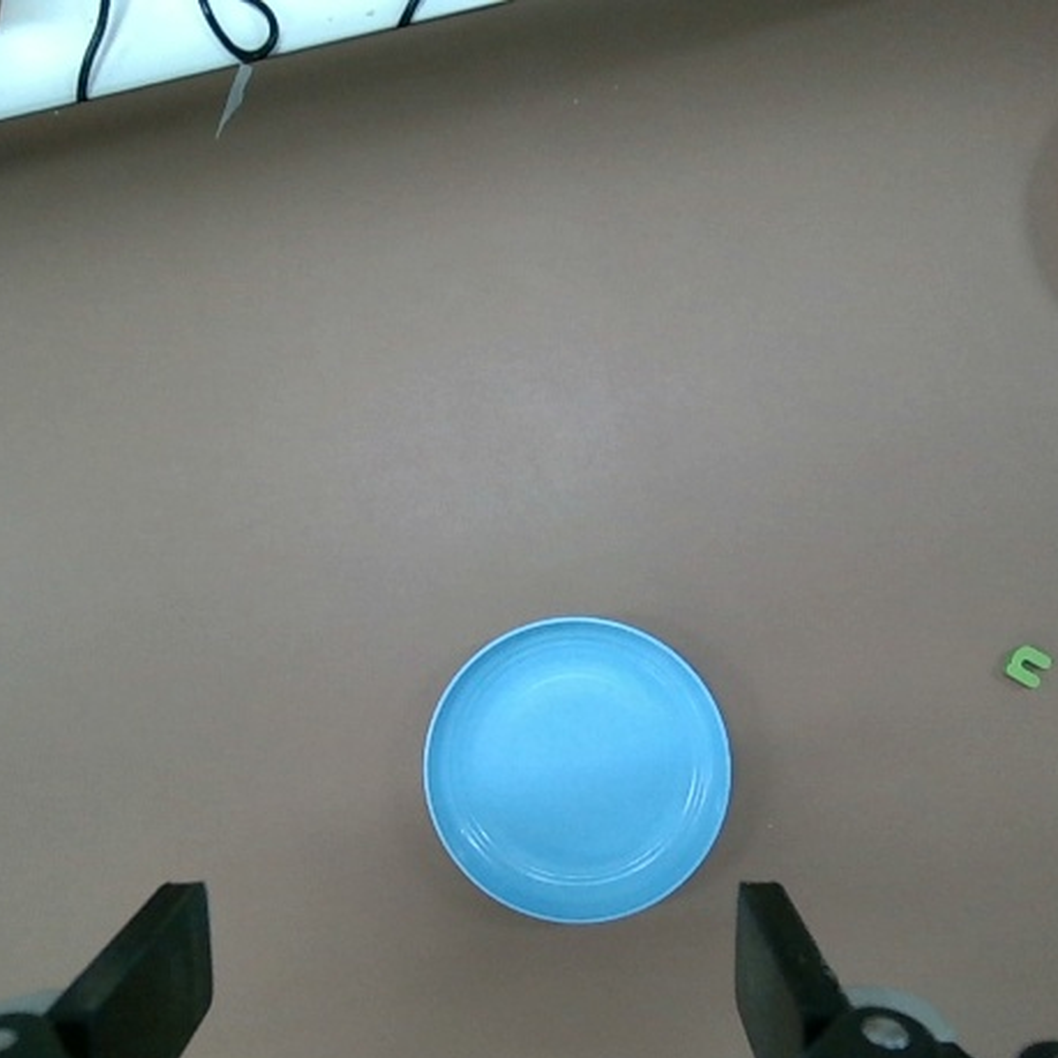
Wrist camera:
Q1. Width of the blue plate at pixel (579, 747) greater than 0.1 m? Yes or no?
A1. yes

Q2. How far off is the blue plate at pixel (579, 747) from whoever took this picture? A rough figure will do.
A2. 0.59 m

